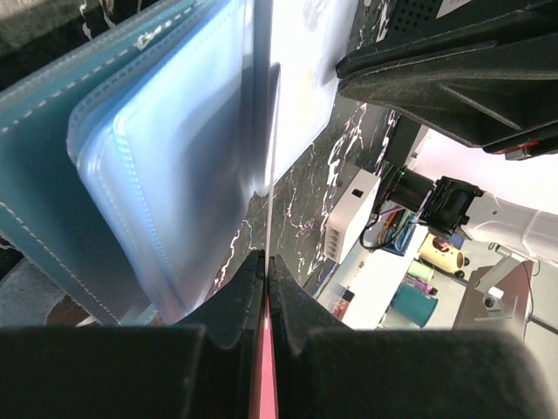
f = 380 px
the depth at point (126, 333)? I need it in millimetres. Roughly 33 mm
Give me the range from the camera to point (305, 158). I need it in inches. Roughly 9.0 in
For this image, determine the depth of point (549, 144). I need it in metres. Roughly 0.168 m
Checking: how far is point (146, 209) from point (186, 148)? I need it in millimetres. Roughly 19 mm
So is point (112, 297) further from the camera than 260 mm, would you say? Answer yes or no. No
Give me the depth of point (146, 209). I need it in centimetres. Roughly 8.4 cm
